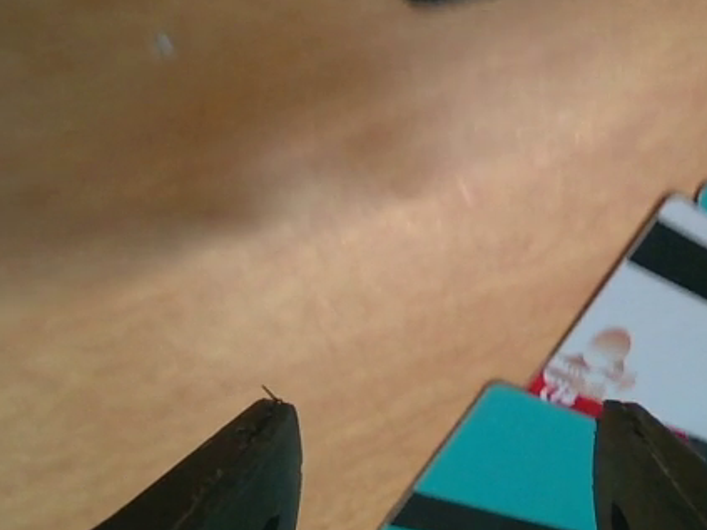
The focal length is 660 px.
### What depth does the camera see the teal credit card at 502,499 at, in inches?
6.8 inches from the camera.

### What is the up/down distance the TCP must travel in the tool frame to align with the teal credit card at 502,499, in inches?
A correction of 2.9 inches down.

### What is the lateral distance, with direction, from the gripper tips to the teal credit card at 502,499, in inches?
Something like 0.6 inches right.

